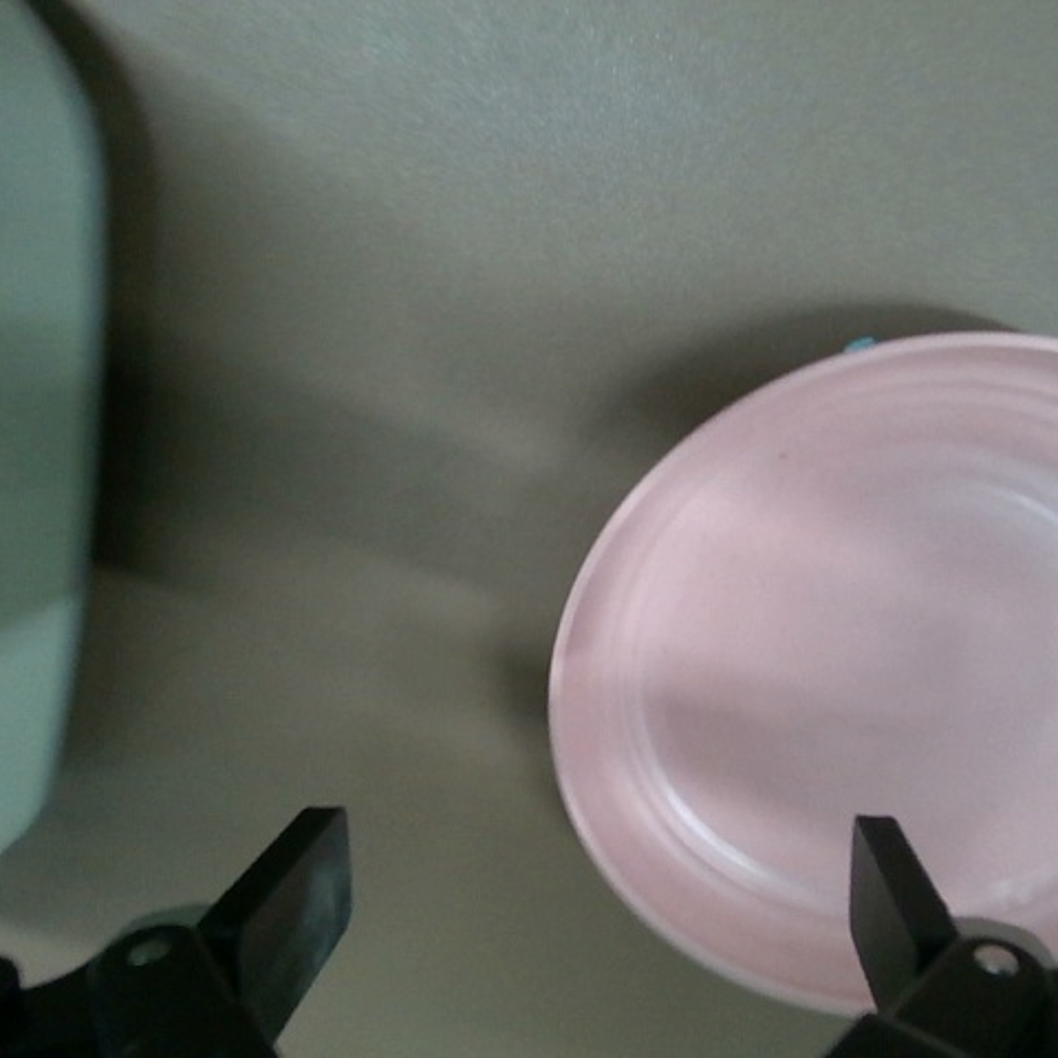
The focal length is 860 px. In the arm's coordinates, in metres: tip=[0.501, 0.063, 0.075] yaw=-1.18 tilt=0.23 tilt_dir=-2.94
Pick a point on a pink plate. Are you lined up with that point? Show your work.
Pink plate: at (988, 589)
Going straight down, the gripper lands at: (629, 674)
Offset right in the image ≈ 0.098 m
Offset up in the image ≈ 0.023 m
Image right, in the arm's axes = (cos(yaw), sin(yaw)) = (cos(-1.18), sin(-1.18)) = (0.381, -0.925)
Image up, in the arm's axes = (-sin(yaw), cos(yaw)) = (0.925, 0.381)
Move = offset right × image right + offset up × image up = 0.098 × (0.381, -0.925) + 0.023 × (0.925, 0.381) = (0.059, -0.082) m
New position = tip + move = (0.501, 0.063) + (0.059, -0.082) = (0.560, -0.019) m
Distance to move = √(0.059² + (-0.082)²) = 0.101 m
Lined up (within 0.02 m)? 0.101 ≥ 0.02, so no
